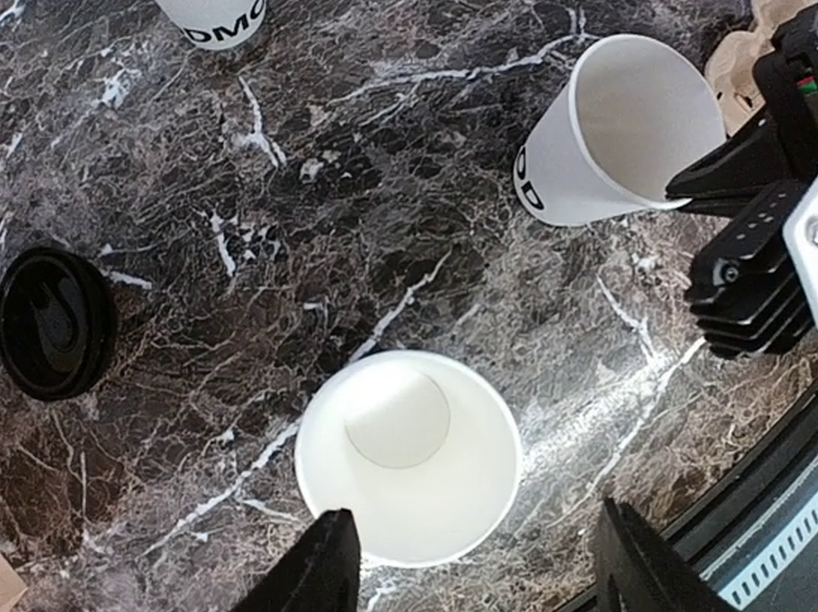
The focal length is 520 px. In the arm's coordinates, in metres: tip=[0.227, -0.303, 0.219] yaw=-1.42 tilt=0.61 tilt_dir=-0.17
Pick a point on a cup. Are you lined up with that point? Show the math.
Cup: at (637, 116)
Where the gripper would land, going straight down: (403, 408)
Error right in the picture ≈ 0.124 m
Error up in the picture ≈ 0.158 m
Picture right, in the arm's axes = (cos(yaw), sin(yaw)) = (cos(-1.42), sin(-1.42)) = (0.150, -0.989)
Picture up, in the arm's axes = (-sin(yaw), cos(yaw)) = (0.989, 0.150)
Move = error right × picture right + error up × picture up = 0.124 × (0.150, -0.989) + 0.158 × (0.989, 0.150) = (0.175, -0.099) m
Target = tip + move = (0.227, -0.303) + (0.175, -0.099) = (0.402, -0.402) m
Length of the move = √(0.175² + (-0.099)²) = 0.201 m
Lined up (within 0.02 m)? 0.201 ≥ 0.02, so no
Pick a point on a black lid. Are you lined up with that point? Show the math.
Black lid: at (56, 306)
Where the gripper would land, going straight down: (403, 408)
Error right in the picture ≈ -0.215 m
Error up in the picture ≈ 0.054 m
Picture right, in the arm's axes = (cos(yaw), sin(yaw)) = (cos(-1.42), sin(-1.42)) = (0.150, -0.989)
Picture up, in the arm's axes = (-sin(yaw), cos(yaw)) = (0.989, 0.150)
Move = error right × picture right + error up × picture up = -0.215 × (0.150, -0.989) + 0.054 × (0.989, 0.150) = (0.021, 0.221) m
Target = tip + move = (0.227, -0.303) + (0.021, 0.221) = (0.248, -0.082) m
Length of the move = √(0.021² + 0.221²) = 0.222 m
Lined up (within 0.02 m)? 0.222 ≥ 0.02, so no
